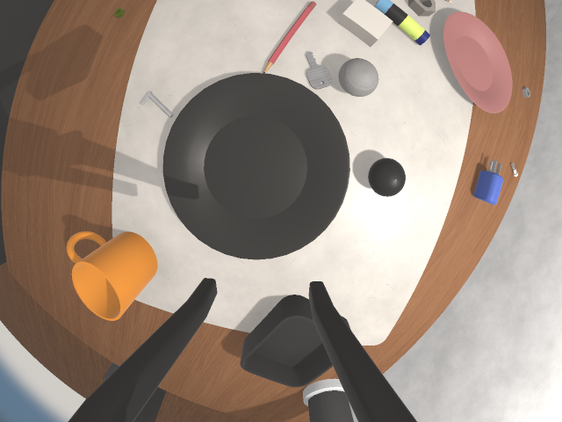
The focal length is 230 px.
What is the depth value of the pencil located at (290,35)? About 7.6 inches from the camera.
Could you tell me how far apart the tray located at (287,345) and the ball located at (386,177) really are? Around 10.4 inches, point to point.
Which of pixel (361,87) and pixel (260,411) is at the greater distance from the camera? It's pixel (260,411).
